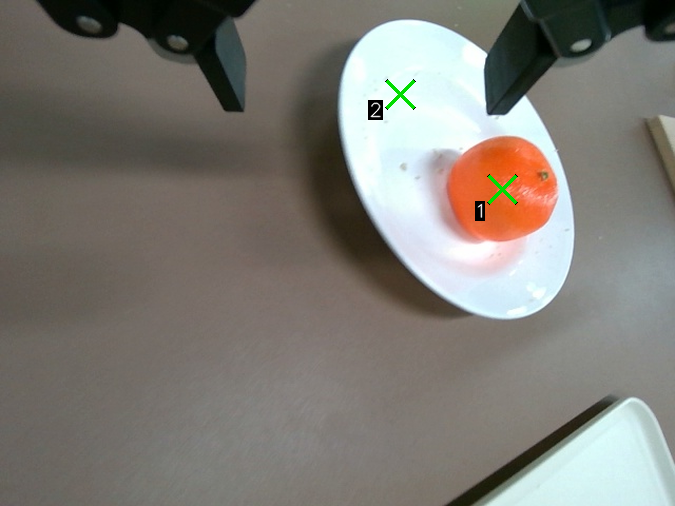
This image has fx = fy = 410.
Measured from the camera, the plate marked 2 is 292 mm away.
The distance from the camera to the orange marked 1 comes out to 259 mm.
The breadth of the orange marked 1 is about 69 mm.
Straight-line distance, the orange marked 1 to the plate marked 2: 100 mm.
